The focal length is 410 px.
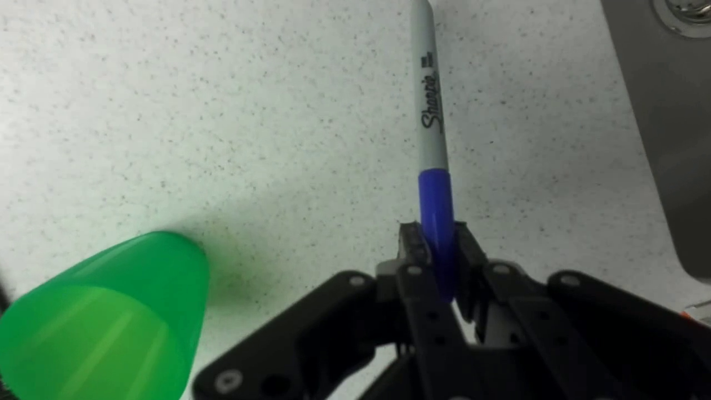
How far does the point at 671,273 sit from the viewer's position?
0.268m

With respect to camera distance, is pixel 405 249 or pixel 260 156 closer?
pixel 405 249

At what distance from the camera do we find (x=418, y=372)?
0.080 m

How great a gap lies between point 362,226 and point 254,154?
0.076 metres

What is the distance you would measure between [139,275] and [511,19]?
220mm

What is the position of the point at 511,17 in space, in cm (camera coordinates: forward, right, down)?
(20.9, 7.9, -9.4)

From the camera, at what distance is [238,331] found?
26.6cm

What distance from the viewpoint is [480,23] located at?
0.210 meters

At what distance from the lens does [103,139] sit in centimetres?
22.0

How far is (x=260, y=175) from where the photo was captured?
231 mm

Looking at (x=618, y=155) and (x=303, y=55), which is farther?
(x=618, y=155)

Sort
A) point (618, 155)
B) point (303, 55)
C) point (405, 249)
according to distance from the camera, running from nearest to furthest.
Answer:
point (405, 249) → point (303, 55) → point (618, 155)

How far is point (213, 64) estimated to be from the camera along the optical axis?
0.690 feet

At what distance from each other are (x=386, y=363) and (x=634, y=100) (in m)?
0.220

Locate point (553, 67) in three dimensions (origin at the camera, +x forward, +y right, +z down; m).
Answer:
(0.218, 0.105, -0.072)

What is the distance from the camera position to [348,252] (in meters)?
0.250

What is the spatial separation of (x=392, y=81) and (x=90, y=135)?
0.165m

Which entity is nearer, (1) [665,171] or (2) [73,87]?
(2) [73,87]

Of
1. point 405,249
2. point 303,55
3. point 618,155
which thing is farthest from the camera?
point 618,155

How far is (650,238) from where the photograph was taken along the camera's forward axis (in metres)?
0.256

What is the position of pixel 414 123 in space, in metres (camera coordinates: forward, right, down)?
(0.225, 0.032, -0.043)

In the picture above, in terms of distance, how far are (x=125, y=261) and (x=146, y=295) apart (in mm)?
26
